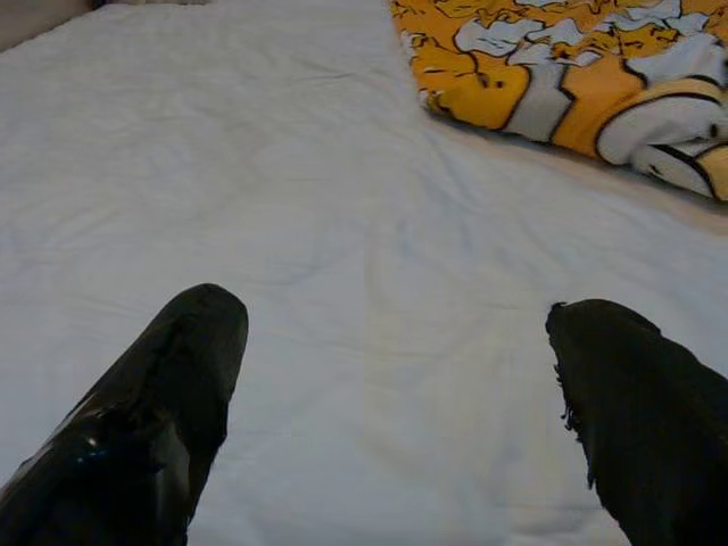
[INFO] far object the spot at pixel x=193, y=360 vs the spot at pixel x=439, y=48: the spot at pixel x=439, y=48
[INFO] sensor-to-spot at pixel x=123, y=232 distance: 0.39 m
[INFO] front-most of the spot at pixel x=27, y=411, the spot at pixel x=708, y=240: the spot at pixel x=27, y=411
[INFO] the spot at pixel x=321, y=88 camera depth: 0.60 m
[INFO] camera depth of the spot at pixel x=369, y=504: 0.24 m
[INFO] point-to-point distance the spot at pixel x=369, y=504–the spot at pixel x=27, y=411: 0.21 m
